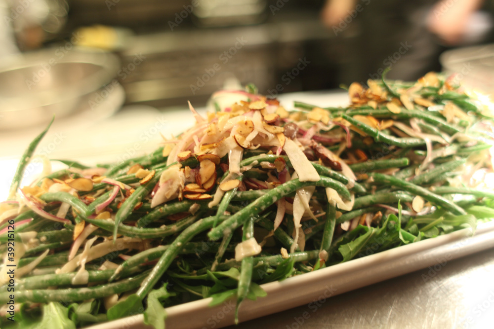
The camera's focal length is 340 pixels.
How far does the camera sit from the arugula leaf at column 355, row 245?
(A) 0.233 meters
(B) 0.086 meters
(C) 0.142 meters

A

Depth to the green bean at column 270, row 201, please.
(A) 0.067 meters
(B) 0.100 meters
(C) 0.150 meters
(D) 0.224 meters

D

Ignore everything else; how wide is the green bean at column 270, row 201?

0.009 meters.

